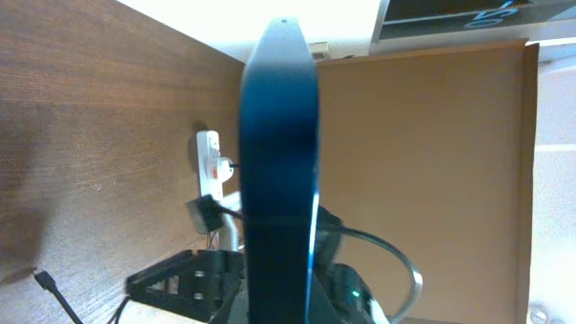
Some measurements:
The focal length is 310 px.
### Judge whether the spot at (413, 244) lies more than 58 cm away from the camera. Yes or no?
Yes

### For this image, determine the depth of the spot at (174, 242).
Around 55.5 cm

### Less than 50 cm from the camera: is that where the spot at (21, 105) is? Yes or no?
Yes

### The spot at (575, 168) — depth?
Around 211.4 cm

